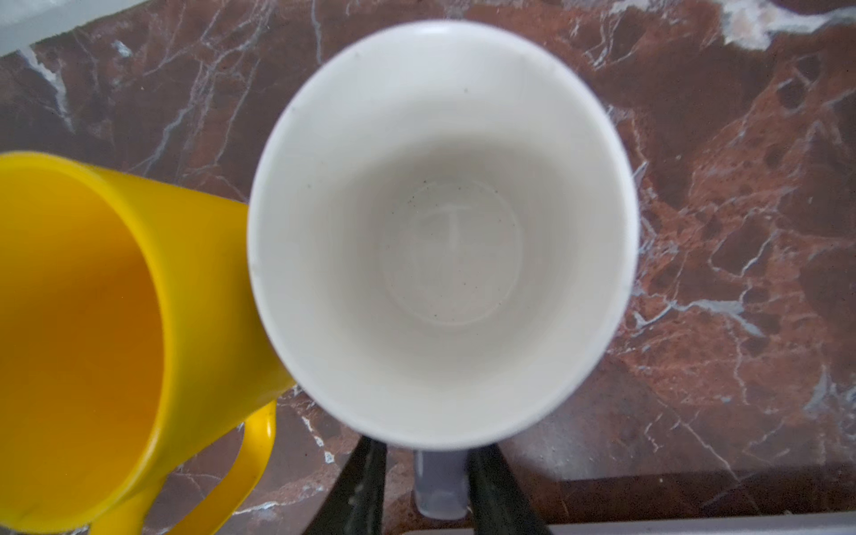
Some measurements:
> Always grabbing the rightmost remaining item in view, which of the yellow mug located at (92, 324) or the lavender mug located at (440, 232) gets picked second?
the yellow mug
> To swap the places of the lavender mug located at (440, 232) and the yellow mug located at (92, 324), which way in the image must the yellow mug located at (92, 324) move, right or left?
right
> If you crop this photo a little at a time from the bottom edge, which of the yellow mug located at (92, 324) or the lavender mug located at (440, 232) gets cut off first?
the yellow mug
